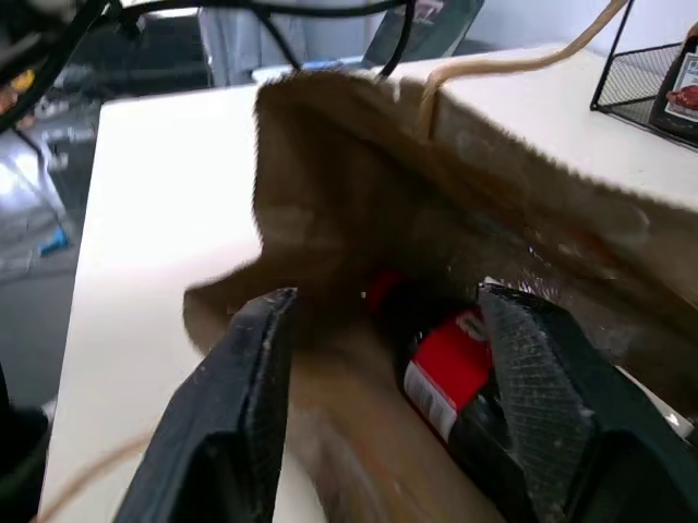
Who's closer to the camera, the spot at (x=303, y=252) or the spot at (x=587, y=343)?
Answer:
spot at (x=587, y=343)
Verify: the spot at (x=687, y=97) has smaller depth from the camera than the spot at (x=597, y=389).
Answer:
no
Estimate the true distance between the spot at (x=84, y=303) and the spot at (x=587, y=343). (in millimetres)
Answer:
306
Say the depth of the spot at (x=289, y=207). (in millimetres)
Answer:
199
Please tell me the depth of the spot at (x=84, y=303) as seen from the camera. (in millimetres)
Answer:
288
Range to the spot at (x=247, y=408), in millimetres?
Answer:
62
